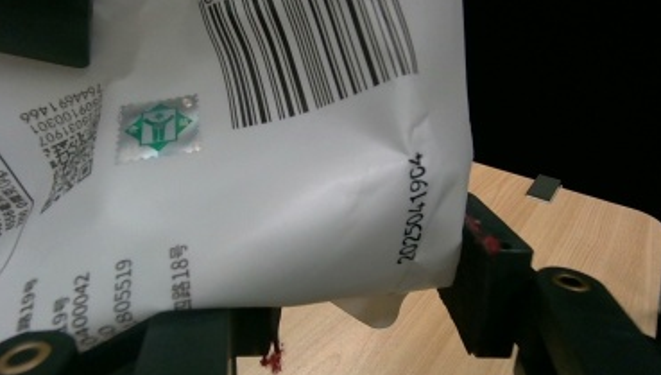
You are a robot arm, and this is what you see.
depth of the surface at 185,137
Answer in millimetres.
68 millimeters or so.
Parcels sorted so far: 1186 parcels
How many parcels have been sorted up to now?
So far, 1186 parcels have been sorted.
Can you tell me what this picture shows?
A white printed package with a barcode and a shiny sticker is seen close up between dark gripper parts, with a light wooden table behind it.
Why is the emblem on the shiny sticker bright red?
It's green, not red.
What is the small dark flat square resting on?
It is resting on the light wooden table.
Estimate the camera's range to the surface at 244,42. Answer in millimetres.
About 69 millimeters from the camera.
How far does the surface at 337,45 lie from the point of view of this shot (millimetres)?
64 millimeters.
